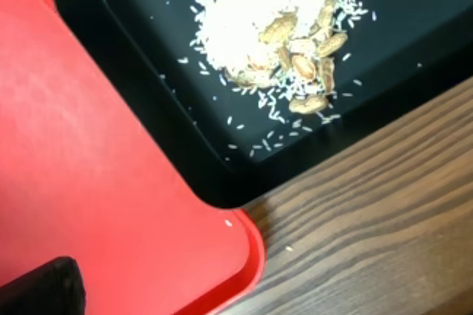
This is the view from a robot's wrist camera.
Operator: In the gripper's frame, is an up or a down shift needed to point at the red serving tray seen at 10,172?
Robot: Down
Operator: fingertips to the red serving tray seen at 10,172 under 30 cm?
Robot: Nope
